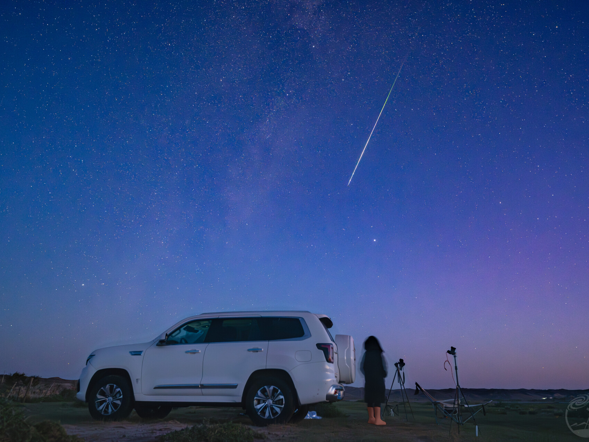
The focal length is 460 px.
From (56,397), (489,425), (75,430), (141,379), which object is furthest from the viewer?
(56,397)

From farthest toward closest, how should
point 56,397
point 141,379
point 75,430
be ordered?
point 56,397, point 141,379, point 75,430

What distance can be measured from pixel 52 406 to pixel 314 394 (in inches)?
449

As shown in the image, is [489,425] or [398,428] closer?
[398,428]

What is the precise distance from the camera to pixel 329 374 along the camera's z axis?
8705 millimetres

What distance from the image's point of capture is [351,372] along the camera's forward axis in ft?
31.9

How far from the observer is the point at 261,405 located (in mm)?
8778

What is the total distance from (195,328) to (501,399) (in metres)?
36.1

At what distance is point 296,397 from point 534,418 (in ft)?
42.0

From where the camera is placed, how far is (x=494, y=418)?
17.0 meters

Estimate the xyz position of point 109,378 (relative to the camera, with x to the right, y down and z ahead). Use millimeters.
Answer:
(-3778, 3255, 9343)

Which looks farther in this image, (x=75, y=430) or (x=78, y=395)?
(x=78, y=395)

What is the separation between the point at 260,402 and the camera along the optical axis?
8.79m

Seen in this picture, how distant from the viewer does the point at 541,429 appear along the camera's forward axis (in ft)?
40.6

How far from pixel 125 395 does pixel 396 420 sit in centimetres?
771

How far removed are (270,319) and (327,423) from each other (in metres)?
3.18

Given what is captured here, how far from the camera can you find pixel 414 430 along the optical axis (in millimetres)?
9680

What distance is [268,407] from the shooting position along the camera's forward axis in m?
8.75

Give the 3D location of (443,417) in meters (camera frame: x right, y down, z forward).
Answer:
(4.90, 6.54, 15.36)

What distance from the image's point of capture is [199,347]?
9.23 meters

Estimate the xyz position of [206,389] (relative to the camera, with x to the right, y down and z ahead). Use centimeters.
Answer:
(-172, 332, 897)

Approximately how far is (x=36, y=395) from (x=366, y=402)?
55.4ft
